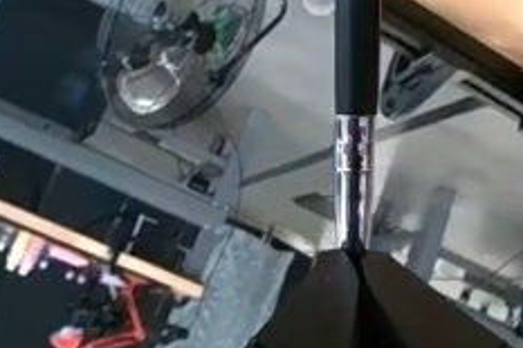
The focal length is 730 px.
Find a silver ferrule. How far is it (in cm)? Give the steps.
Position in the image: (353, 126)
Opposite edges: (353, 117), (353, 248)
Apparent span = 248 - 117 = 131 px
Actual span ≈ 1.9 cm
Depth = focal length * actual span / apparent span = 730 * 1.9 / 131 = 10.6 cm
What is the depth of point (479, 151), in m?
2.725
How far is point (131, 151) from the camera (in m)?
2.963
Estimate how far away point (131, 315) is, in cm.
298.0
